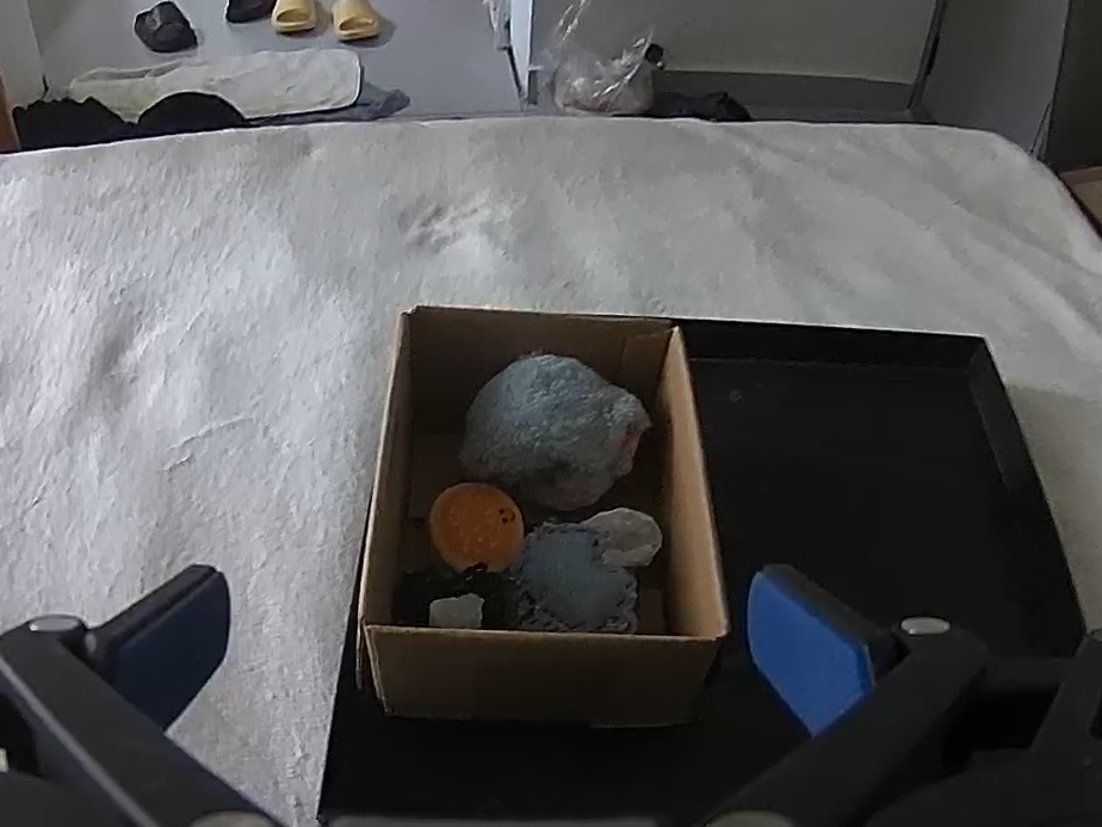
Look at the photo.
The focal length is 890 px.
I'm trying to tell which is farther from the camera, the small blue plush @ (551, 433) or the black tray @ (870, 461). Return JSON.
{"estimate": "black tray"}
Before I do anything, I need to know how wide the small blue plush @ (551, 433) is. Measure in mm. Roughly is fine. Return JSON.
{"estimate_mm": 84}
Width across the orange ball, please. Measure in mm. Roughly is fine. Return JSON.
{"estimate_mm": 45}
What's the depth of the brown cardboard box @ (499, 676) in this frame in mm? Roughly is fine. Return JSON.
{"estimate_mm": 334}
